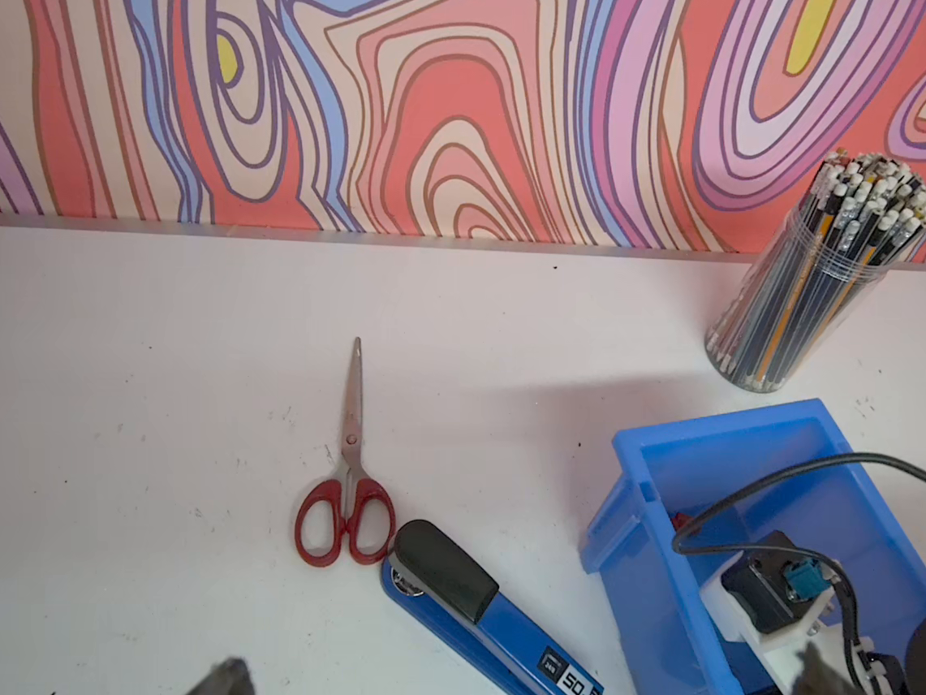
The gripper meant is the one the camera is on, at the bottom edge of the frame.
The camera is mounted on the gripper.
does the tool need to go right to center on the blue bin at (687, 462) yes
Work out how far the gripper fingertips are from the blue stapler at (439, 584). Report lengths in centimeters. 21.6
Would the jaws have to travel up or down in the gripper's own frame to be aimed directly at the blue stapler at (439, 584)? down
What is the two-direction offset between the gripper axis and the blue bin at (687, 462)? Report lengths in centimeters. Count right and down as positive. [11.2, 11.5]
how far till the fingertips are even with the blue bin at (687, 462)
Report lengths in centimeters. 23.0
